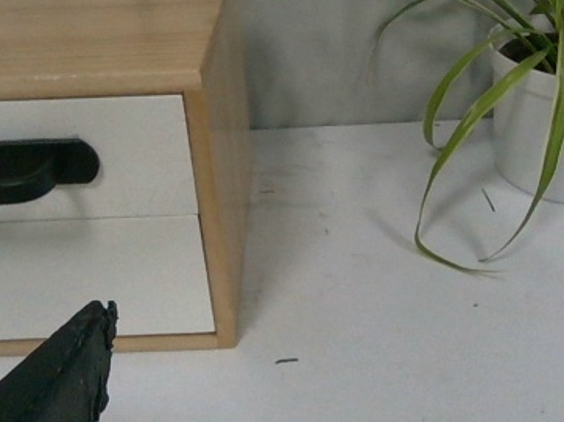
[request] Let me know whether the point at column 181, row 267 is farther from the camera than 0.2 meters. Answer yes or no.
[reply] Yes.
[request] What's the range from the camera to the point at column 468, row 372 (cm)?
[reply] It's roughly 42.4 centimeters from the lens.
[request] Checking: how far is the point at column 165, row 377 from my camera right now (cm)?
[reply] I'd estimate 43.2 centimeters.
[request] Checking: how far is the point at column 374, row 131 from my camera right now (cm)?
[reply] Looks like 71.4 centimeters.
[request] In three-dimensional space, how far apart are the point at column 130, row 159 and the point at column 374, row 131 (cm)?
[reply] Somewhere around 41.5 centimeters.
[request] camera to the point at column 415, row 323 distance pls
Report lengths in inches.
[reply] Estimated at 18.3 inches.
